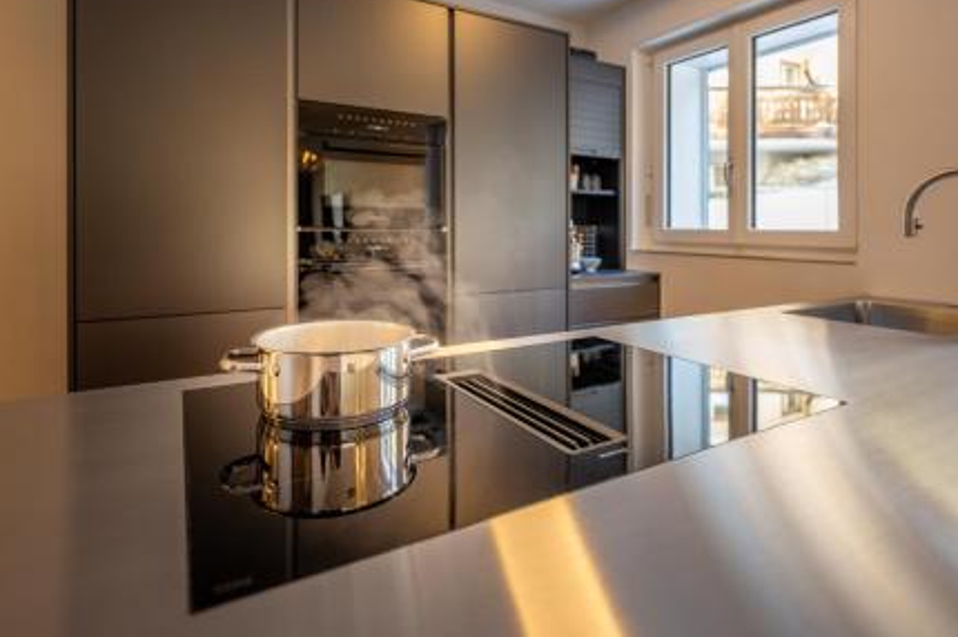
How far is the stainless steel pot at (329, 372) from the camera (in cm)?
64.6
